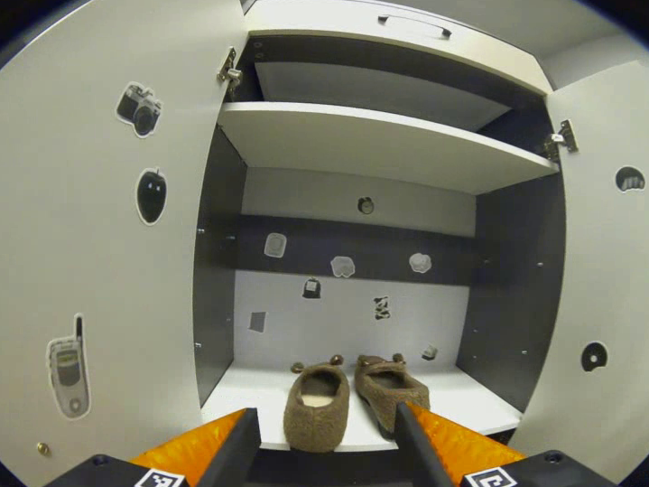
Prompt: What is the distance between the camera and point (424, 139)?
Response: 13.7 inches.

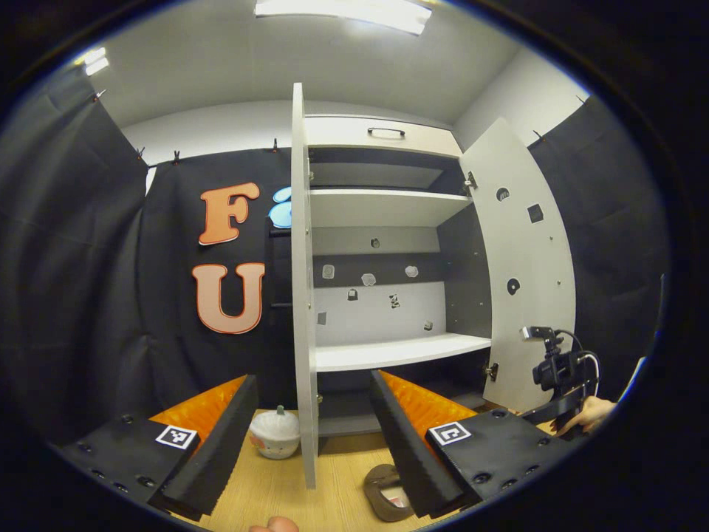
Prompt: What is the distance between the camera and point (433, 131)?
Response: 25.2 inches.

